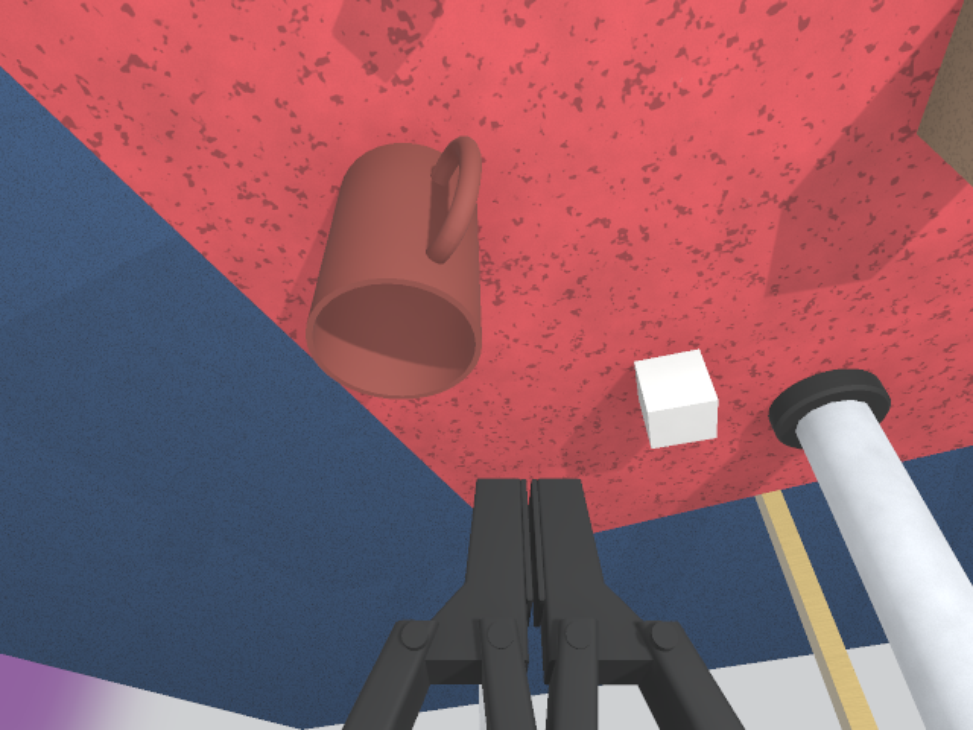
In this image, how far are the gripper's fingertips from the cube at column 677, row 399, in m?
0.317
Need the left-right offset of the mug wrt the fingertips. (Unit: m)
left 0.047
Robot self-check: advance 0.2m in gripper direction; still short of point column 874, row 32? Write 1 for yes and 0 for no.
1
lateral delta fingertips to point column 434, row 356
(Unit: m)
left 0.037
